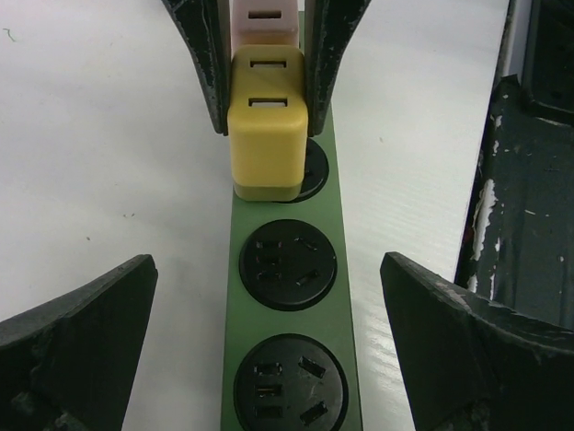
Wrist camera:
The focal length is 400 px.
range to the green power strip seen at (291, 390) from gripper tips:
4.5 cm
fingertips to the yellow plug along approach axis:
2.3 cm
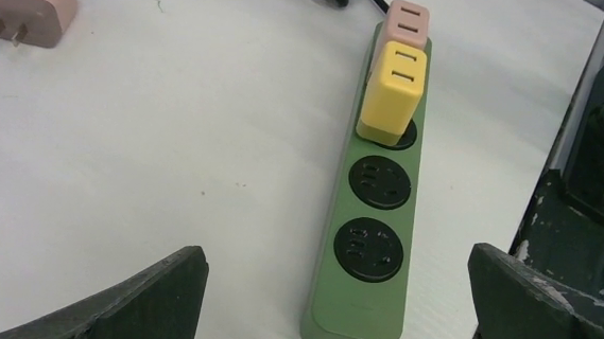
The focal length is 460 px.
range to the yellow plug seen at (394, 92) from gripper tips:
12.2 cm
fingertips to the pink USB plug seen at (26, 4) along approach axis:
18.6 cm
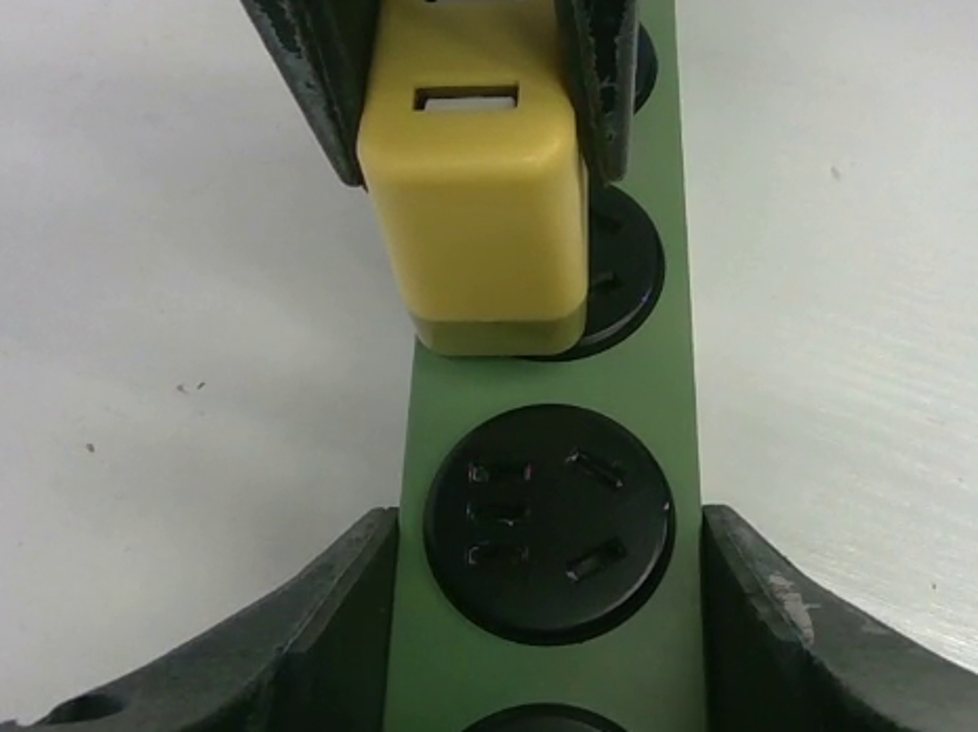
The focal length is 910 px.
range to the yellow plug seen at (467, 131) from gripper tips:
6.9 cm
